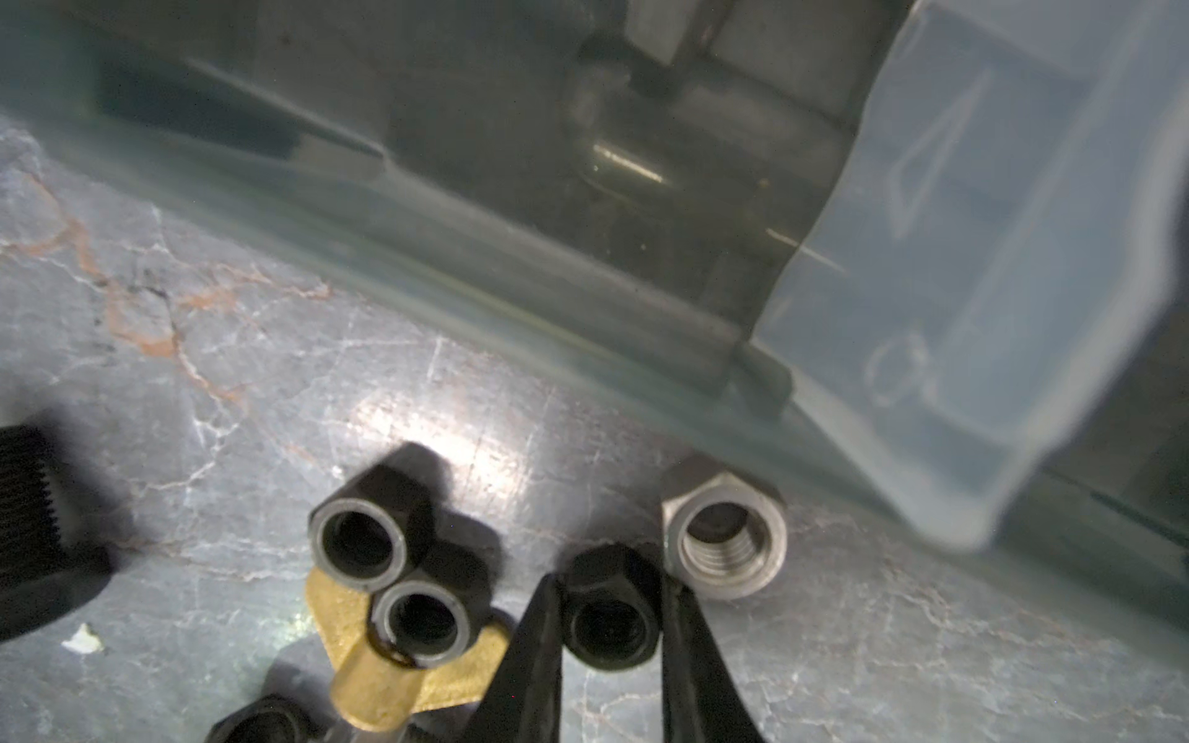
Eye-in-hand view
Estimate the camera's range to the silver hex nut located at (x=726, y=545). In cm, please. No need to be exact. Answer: Estimated at 9 centimeters.
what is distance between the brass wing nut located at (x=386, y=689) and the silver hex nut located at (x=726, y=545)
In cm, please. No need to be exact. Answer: approx 8 centimeters
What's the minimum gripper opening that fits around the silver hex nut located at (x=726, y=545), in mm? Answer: Looks like 24 millimeters.
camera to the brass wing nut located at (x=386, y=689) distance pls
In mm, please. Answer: I'd say 88 millimeters.
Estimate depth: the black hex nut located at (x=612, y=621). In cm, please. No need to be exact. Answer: Close to 9 centimeters.
